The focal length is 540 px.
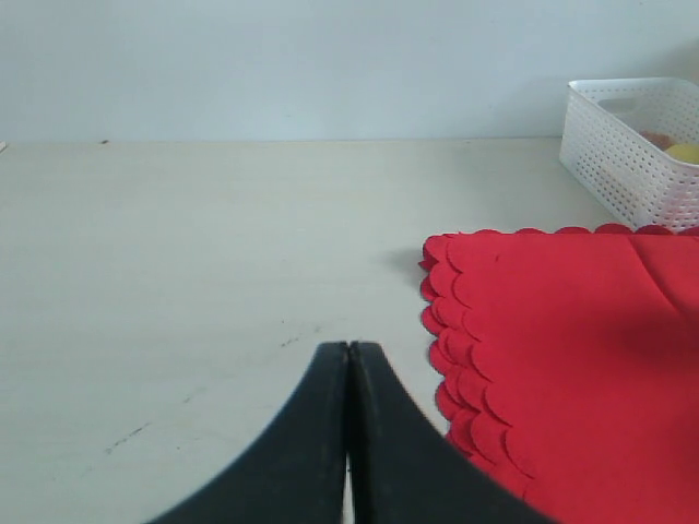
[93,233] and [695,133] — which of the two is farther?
[695,133]

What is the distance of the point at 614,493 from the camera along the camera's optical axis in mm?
289

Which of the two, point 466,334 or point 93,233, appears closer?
point 466,334

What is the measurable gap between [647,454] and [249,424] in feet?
0.766

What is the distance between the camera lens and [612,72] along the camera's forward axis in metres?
0.662

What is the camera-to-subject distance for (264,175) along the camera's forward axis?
1.987ft

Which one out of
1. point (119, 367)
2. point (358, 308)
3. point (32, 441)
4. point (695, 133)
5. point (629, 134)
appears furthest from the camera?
point (695, 133)

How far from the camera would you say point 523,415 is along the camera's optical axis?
330 mm

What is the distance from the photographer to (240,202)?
55.6 cm

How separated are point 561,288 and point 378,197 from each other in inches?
8.45

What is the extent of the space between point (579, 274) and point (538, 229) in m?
0.087

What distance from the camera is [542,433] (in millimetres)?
320

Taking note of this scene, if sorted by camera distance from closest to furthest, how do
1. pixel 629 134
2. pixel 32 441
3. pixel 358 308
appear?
pixel 32 441
pixel 358 308
pixel 629 134

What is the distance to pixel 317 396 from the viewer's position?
0.090 m

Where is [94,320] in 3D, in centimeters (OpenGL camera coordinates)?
(-19.2, -6.3, -41.1)

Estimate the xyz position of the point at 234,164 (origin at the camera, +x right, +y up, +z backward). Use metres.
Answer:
(-0.132, 0.086, -0.627)

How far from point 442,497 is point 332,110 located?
2.068ft

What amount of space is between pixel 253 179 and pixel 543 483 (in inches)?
16.51

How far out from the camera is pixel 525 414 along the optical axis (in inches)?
13.02

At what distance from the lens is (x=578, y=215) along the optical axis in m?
0.543

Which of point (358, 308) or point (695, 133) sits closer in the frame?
point (358, 308)

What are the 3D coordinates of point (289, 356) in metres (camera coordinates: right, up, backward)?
(-0.041, -0.084, -0.382)

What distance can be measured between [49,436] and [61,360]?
2.47 inches
